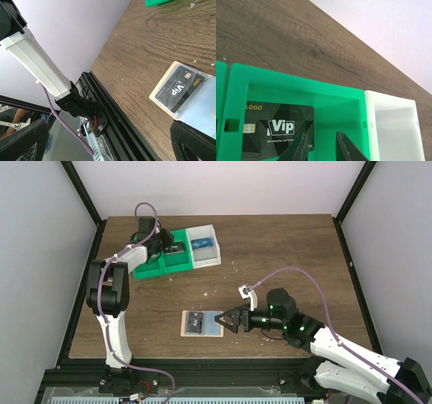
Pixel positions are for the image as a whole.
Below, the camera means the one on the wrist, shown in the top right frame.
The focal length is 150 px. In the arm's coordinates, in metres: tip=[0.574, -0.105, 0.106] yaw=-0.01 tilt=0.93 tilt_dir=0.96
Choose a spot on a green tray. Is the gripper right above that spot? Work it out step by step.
Green tray: pixel (293, 88)
Spot straight below the gripper: (279, 138)
Error right in the picture ≈ -0.015 m (measured in the arm's xy plane; from this camera angle, the point appears right of the landing spot)
Error up in the picture ≈ 0.037 m
Picture right, in the arm's axes = (cos(yaw), sin(yaw)) = (cos(-0.01), sin(-0.01)) = (1.000, -0.010)
Picture up, in the arm's axes = (-sin(yaw), cos(yaw)) = (0.010, 1.000)
Move = error right * picture right + error up * picture up = -0.015 * (1.000, -0.010) + 0.037 * (0.010, 1.000) = (-0.015, 0.037) m
Target = tip + move = (0.574, -0.105) + (-0.015, 0.037) = (0.559, -0.068) m
Length of the move = sqrt((-0.015)^2 + 0.037^2) = 0.040 m
Lined up (within 0.02 m)? 0.040 >= 0.02, so no
